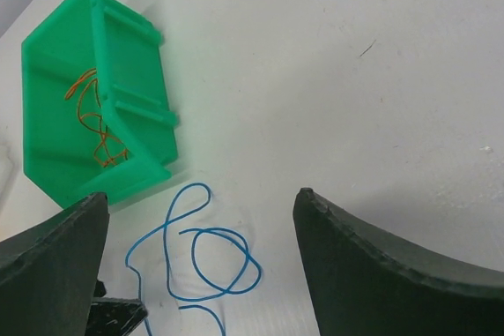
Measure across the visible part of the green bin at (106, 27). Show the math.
Actual size ≈ 13.6 cm
Edges: (23, 91), (165, 87)
Apparent size = √((165 − 23)² + (91 − 87)²) = 142 px
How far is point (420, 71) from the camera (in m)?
0.22
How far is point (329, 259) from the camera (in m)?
0.11
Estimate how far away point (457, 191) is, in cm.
20.3
